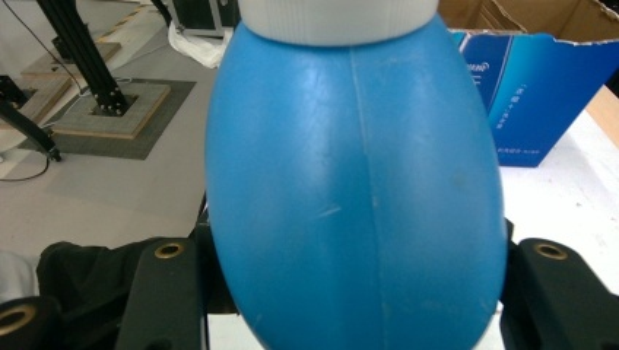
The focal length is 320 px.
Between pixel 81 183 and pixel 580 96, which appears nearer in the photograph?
pixel 580 96

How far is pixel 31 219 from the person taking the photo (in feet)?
3.714

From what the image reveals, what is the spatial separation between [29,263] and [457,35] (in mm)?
541

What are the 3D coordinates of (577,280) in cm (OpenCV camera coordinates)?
(5.3, 2.1, 6.2)

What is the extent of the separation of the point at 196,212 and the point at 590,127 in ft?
3.565

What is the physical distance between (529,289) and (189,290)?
0.225ft

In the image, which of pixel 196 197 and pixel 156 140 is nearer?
pixel 196 197

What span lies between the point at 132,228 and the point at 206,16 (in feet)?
4.172

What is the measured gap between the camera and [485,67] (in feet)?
0.956

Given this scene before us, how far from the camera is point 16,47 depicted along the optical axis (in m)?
1.937

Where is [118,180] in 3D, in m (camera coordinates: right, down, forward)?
(-0.749, 0.022, 1.244)

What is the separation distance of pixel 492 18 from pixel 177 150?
1273 millimetres

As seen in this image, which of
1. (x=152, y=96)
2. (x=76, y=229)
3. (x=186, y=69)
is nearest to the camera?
(x=76, y=229)

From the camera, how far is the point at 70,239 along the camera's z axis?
1081mm

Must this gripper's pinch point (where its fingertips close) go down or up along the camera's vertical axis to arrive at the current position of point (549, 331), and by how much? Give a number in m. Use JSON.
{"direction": "down", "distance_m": 0.021}

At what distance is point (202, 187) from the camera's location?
121.7cm

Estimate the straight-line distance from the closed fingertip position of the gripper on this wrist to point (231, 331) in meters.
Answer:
0.210

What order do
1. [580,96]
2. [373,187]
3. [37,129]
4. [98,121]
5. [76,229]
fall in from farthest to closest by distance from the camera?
[98,121], [37,129], [76,229], [580,96], [373,187]

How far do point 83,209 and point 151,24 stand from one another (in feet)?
5.172

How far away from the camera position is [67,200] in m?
1.184

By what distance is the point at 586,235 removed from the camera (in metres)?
0.319

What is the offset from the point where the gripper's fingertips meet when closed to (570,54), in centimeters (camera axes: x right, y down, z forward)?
(21.9, -11.1, 16.2)

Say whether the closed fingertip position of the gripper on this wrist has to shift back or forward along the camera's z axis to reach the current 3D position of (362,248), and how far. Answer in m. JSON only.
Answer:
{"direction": "back", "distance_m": 0.058}

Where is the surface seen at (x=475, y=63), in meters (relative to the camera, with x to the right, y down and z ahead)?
(0.152, -0.102, 0.289)

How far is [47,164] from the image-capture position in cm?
130.4

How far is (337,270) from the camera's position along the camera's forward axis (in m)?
0.055

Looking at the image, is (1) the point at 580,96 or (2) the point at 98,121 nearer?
(1) the point at 580,96
